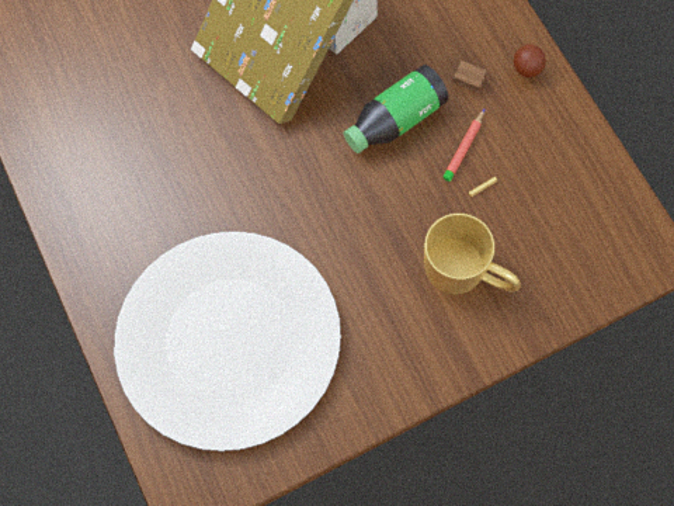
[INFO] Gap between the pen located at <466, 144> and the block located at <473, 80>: 1.0 inches
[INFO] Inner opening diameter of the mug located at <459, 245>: 2.8 inches
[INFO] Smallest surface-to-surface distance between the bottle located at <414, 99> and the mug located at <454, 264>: 5.0 inches
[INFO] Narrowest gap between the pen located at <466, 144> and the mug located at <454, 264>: 2.7 inches
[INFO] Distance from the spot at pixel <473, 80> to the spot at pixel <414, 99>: 3.7 inches
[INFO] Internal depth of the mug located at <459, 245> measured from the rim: 2.6 inches
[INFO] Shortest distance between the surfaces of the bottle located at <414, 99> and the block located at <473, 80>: 1.1 inches
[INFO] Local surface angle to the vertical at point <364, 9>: 0°
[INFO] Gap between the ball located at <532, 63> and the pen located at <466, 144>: 2.5 inches
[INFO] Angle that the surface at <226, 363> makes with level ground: 0°
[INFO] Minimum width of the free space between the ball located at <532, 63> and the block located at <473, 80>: 1.3 inches
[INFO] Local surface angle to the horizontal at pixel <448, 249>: 1°
